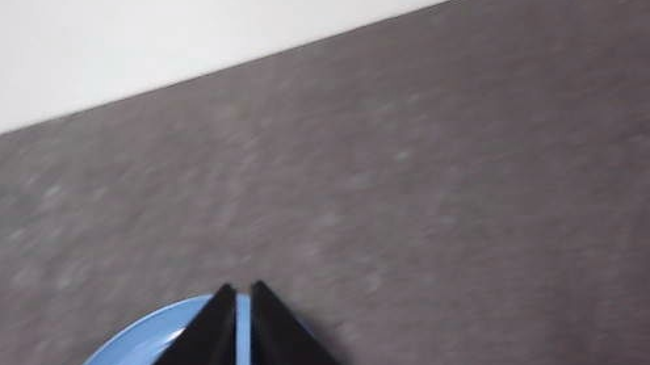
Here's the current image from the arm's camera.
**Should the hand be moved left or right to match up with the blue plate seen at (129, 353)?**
Going by the photo, left.

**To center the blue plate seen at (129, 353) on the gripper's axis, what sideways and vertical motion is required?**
You'd move 3.1 in to the left and 8.2 in down.

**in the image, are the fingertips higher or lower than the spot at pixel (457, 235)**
The fingertips are lower in the image.

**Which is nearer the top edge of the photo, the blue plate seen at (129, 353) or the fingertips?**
The fingertips are closer to the top edge than the blue plate seen at (129, 353).

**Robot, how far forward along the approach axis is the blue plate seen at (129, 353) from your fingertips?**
9.4 in more.

